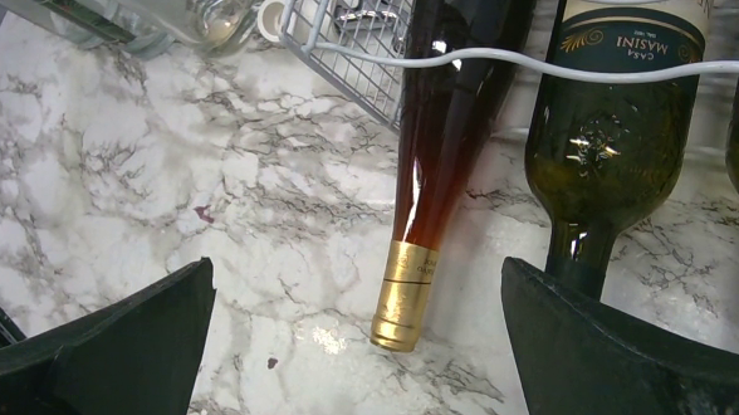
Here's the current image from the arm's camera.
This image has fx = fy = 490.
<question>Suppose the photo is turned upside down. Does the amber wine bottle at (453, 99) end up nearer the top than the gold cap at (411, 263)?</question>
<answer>No.</answer>
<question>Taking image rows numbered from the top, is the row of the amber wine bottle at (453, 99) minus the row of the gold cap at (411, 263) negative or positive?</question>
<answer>Negative.</answer>
